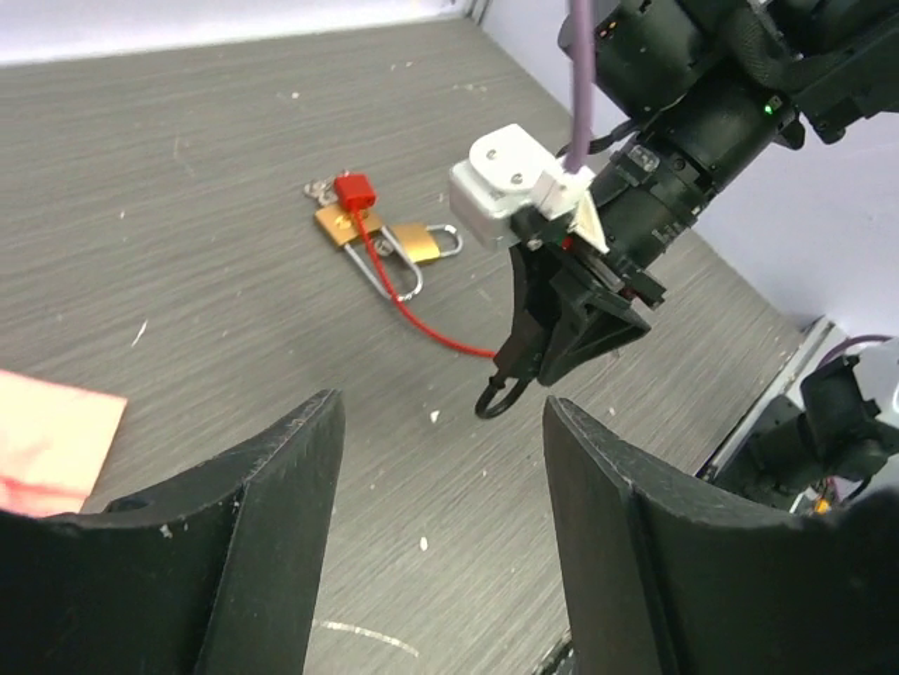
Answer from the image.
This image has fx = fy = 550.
How far to the left or right of where the gripper is pointing is the brass padlock seen at (413,242)? 3.5cm left
find the forward offset of the brass padlock seen at (413,242) from the fingertips along the gripper's pointing direction 34.0cm
